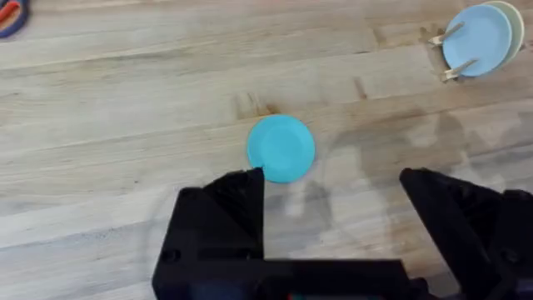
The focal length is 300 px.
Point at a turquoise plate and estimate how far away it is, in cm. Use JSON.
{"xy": [281, 147], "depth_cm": 51.2}
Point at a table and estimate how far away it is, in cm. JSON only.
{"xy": [125, 99], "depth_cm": 49.8}
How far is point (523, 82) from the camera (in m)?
0.592
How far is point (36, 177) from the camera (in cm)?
46.6
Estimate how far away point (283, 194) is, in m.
0.507
